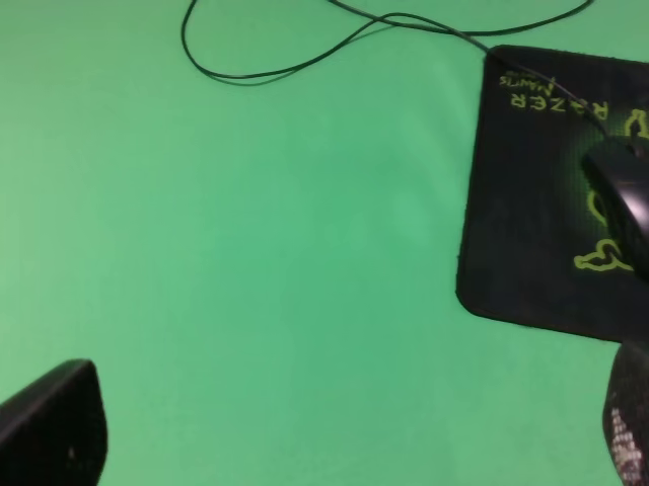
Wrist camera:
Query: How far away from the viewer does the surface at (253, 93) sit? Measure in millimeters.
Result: It's roughly 474 mm from the lens.
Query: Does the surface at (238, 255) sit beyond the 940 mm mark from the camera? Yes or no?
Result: no
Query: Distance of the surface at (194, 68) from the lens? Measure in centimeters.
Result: Somewhere near 48.8 cm.
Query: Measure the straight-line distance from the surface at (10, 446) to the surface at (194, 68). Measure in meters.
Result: Just about 0.434 m.
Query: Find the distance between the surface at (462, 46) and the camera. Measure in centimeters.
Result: That's 50.0 cm.
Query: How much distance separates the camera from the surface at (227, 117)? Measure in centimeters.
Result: I'd estimate 46.2 cm.
